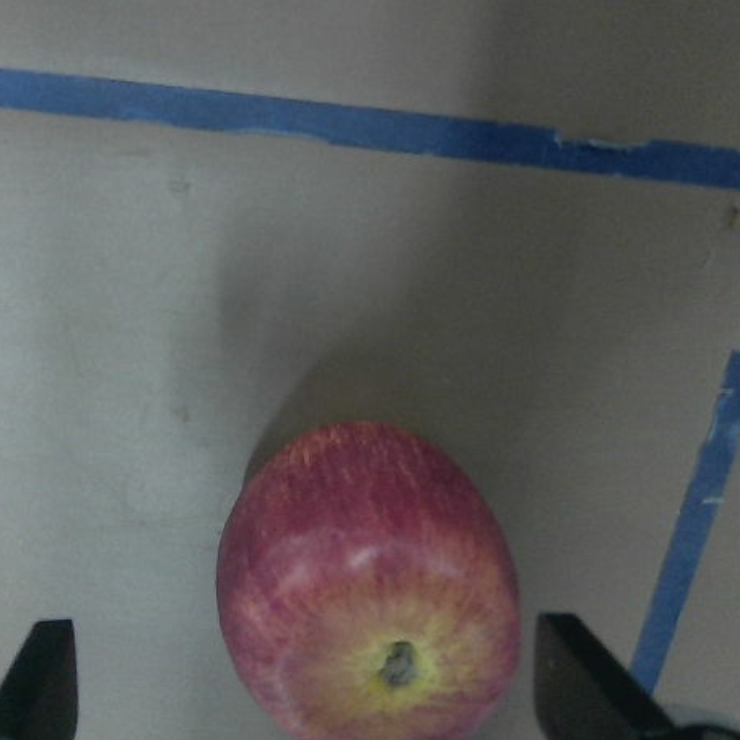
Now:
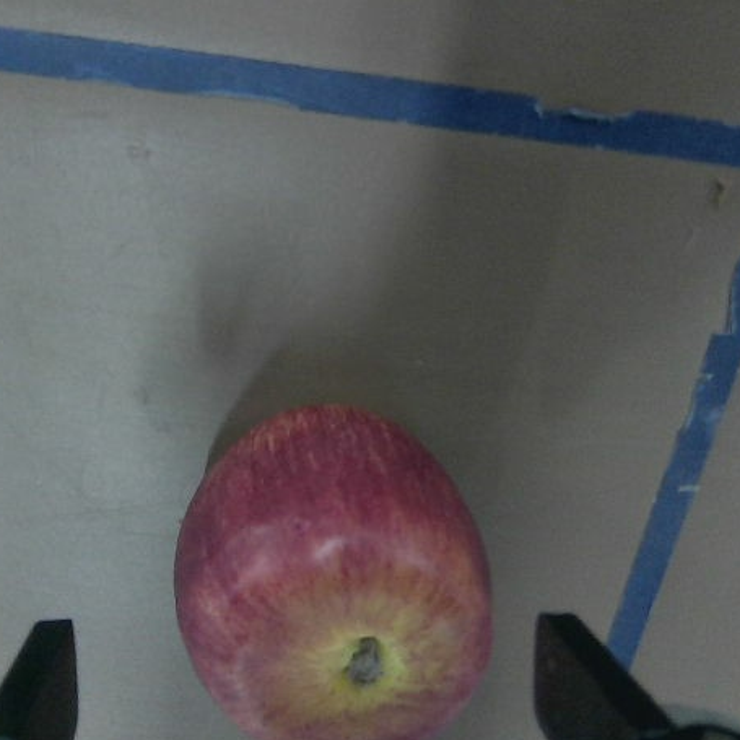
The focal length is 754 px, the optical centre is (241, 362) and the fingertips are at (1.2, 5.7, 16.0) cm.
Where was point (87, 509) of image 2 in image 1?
[130, 521]
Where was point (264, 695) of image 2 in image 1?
[303, 695]
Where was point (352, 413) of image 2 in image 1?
[382, 430]
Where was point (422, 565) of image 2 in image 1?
[452, 573]
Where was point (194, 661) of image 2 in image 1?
[236, 663]
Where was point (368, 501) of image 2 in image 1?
[400, 513]
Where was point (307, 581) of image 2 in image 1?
[343, 588]
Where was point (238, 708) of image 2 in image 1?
[278, 708]
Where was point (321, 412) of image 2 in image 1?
[353, 428]
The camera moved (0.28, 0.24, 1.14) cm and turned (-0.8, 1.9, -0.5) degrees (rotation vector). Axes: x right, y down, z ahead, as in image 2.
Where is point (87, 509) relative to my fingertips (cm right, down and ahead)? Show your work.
Match in image 1: (130, 521)
Lens distortion: small
Without the rotation = (130, 521) rotated by (0.8, -1.9, 0.5) degrees = (103, 510)
Shift in x = 103 − 87 = 16 px
Pixels from centre = 103 − 241 = -138 px
Depth = (focal length × move right − pixels from centre × move ahead) / shift = (754 × 0.28 − (-138) × 1.14) / 16 = (211.12 − (-157.32)) / 16 = 368.44 / 16 = 23.0 cm
Right of the camera = (x − centre x) × depth / focal length = (87 − 241) × 23.0 / 754 = -4.7 cm
Down from the camera = (y − centre y) × depth / focal length = (509 − 362) × 23.0 / 754 = 4.5 cm
From the fingertips = (right, down, depth) − fingertips = (-4.7, 4.5, 23.0) − (1.2, 5.7, 16.0) = (-5.9, -1.2, 7.0) cm
Between the fingers? no
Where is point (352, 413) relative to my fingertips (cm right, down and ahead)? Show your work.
Match in image 1: (382, 430)
Lens distortion: small
Without the rotation = (382, 430) rotated by (0.8, -1.9, 0.5) degrees = (356, 420)
Shift in y = 420 − 413 = 7 px, too small to triangulate
Depth by eye ≈ 19.5 cm
Right of the camera = (x − centre x) × depth / focal length = (352 − 241) × 19.5 / 754 = 2.9 cm
Down from the camera = (y − centre y) × depth / focal length = (413 − 362) × 19.5 / 754 = 1.3 cm
From the fingertips = (right, down, depth) − fingertips = (2.9, 1.3, 19.5) − (1.2, 5.7, 16.0) = (1.7, -4.4, 3.5) cm
Between the fingers? no
